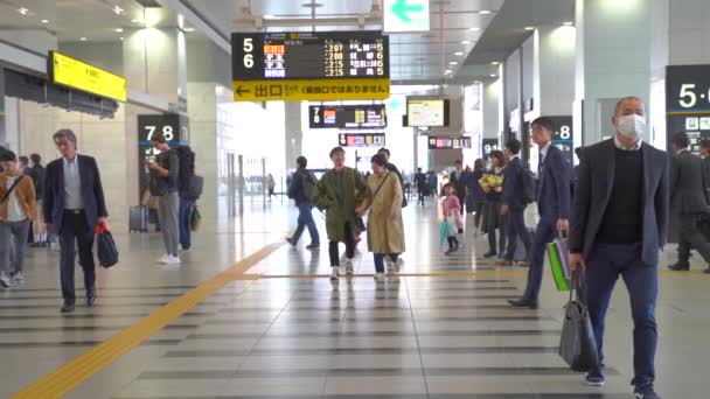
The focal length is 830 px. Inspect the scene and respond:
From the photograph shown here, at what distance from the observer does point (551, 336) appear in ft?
20.4

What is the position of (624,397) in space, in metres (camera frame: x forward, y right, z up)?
(4.51, 1.47, -1.08)

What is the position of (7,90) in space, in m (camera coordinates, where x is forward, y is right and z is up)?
(12.98, -5.46, 1.72)

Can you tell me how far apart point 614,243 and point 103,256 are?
17.3ft

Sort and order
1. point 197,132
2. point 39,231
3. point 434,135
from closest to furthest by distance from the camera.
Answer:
point 39,231, point 197,132, point 434,135

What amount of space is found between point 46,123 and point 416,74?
16.2 m

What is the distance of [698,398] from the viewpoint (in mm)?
4461

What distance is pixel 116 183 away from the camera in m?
22.8

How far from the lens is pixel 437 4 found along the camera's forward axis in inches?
742

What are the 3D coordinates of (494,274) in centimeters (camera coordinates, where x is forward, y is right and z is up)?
(1022, 173, -93)

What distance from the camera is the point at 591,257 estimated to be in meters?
4.54

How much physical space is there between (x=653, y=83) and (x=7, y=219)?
60.8 feet

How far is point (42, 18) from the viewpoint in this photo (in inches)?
672

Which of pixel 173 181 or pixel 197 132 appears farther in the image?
pixel 197 132

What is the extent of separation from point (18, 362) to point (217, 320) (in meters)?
1.90

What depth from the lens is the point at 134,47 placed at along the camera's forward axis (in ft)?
64.6

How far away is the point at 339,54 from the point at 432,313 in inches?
318

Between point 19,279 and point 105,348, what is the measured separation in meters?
4.63

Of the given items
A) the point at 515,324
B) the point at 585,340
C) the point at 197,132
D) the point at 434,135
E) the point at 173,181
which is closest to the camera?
the point at 585,340

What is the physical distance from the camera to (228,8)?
19.7 meters

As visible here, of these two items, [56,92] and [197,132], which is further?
[197,132]

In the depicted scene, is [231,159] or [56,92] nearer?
[56,92]

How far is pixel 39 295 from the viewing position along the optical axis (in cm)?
898
